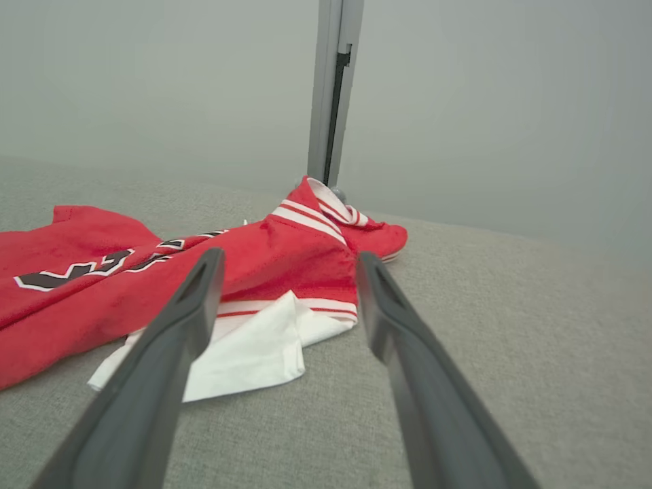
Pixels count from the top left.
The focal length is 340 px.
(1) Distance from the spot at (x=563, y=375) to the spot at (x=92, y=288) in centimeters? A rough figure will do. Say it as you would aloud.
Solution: Thirty-two centimetres.
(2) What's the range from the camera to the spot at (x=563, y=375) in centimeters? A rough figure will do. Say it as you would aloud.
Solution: Twenty-four centimetres.
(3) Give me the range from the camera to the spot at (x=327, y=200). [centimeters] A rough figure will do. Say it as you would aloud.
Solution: Twenty-nine centimetres.
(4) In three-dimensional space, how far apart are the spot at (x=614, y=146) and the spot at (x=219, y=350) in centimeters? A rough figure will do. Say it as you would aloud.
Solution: Sixty-seven centimetres.
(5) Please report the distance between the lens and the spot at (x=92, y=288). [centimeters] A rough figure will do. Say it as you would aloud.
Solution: Twenty centimetres.
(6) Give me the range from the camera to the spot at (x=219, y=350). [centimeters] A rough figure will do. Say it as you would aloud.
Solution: Nineteen centimetres.
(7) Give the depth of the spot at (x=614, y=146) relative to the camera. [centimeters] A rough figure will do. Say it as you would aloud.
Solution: Fifty-five centimetres.
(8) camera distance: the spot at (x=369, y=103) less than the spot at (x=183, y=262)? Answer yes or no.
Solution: No.
